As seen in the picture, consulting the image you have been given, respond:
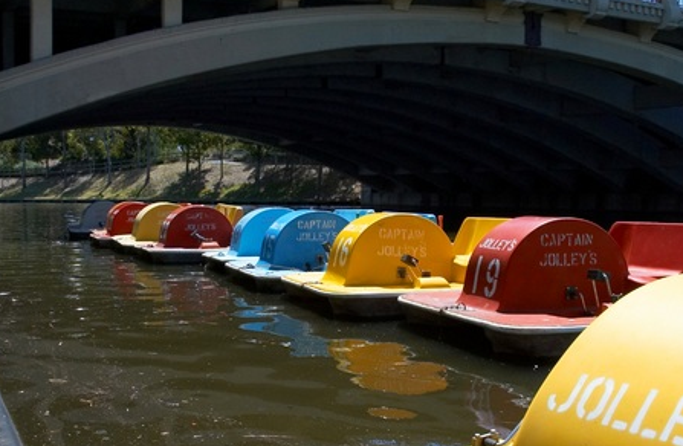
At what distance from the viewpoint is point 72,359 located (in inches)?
407

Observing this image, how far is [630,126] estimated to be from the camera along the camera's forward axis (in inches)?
1624

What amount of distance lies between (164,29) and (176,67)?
39.1 inches

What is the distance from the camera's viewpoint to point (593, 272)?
11.1 metres

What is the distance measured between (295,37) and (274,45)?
0.64 metres

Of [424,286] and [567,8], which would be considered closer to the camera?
[424,286]

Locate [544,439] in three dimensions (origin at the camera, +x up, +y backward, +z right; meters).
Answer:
(-0.65, -2.93, 0.62)

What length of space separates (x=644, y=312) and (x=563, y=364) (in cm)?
30

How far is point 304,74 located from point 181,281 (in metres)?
16.2

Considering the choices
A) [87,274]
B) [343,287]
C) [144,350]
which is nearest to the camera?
[144,350]

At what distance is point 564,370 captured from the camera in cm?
303

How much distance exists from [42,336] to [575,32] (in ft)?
78.8

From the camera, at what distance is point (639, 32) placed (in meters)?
33.2

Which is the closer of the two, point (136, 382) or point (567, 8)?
point (136, 382)

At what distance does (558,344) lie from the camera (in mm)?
9955

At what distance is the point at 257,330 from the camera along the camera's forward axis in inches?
482

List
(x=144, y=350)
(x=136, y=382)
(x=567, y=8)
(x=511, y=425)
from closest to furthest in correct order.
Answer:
(x=511, y=425) → (x=136, y=382) → (x=144, y=350) → (x=567, y=8)

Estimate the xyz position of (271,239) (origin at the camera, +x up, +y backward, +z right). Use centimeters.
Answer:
(-29, -1760, -125)

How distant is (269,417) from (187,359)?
2.77 metres

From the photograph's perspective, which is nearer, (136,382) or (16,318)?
(136,382)

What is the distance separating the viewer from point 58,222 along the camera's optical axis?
152 feet

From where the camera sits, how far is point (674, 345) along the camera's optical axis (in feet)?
9.30

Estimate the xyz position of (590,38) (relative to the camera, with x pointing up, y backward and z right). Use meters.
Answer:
(6.04, -32.16, 8.17)
